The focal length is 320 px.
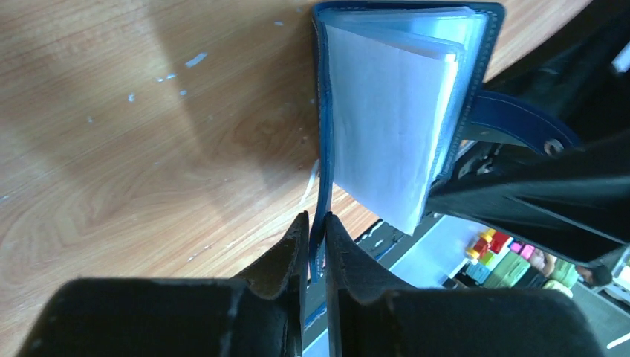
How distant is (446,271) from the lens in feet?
2.454

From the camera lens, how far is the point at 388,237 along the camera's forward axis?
359 millimetres

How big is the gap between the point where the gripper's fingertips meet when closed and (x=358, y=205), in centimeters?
12.5

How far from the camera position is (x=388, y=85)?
0.401 feet

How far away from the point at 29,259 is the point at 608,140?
218 millimetres

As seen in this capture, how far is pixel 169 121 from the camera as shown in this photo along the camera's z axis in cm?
12.4

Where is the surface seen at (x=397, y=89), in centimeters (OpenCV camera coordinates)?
(2.9, -3.4, 12.0)

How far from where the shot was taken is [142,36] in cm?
10.3

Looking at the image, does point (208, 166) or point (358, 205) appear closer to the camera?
point (208, 166)

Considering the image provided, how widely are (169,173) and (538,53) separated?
0.181 m

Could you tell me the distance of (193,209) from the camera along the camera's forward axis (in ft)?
0.509

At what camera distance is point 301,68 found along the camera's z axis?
153 mm

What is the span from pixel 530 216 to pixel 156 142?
0.555 ft

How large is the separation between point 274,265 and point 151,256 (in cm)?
9.9

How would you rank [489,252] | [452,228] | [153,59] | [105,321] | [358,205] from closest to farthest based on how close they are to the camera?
[105,321]
[153,59]
[358,205]
[452,228]
[489,252]

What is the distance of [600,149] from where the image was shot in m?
0.118

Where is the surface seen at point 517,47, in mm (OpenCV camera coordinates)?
(195, -133, 316)

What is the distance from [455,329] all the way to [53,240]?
14.4 centimetres

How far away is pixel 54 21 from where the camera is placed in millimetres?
88

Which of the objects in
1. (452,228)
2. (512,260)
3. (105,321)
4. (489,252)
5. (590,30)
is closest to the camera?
(105,321)

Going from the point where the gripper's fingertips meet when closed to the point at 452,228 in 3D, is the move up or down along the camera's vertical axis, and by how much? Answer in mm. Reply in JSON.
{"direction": "down", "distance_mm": 62}

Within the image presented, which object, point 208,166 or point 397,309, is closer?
point 397,309

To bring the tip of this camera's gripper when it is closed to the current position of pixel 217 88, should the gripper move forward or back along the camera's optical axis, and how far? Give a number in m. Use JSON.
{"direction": "back", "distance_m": 0.019}

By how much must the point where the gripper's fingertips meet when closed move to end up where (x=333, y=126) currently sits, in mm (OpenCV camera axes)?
(8, -44, 6)

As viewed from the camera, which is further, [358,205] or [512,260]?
[512,260]

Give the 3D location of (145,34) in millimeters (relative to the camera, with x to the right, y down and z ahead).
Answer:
(-57, -48, 104)

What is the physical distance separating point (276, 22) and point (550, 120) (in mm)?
139
